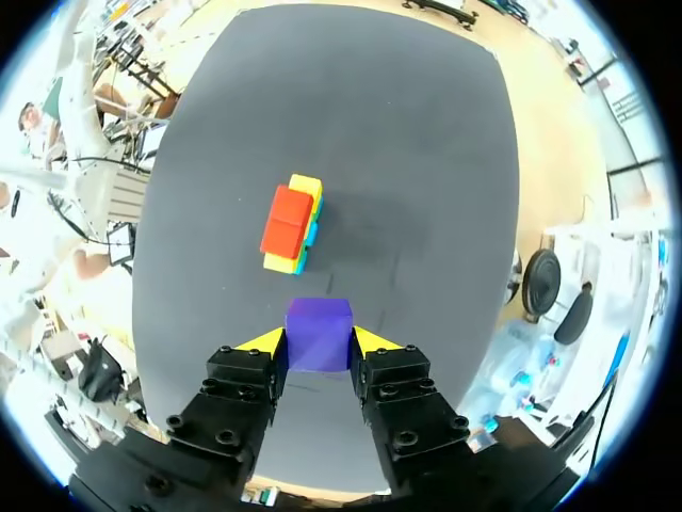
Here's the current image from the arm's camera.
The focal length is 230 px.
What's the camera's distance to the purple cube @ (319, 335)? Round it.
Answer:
The distance from the camera to the purple cube @ (319, 335) is 9 centimeters.
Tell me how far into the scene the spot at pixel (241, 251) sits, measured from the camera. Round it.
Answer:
Relative to the camera, the spot at pixel (241, 251) sits at a depth of 31 centimeters.
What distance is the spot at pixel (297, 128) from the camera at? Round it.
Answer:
From the lens, the spot at pixel (297, 128) is about 31 centimeters away.
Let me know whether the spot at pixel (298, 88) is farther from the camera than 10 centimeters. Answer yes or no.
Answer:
yes
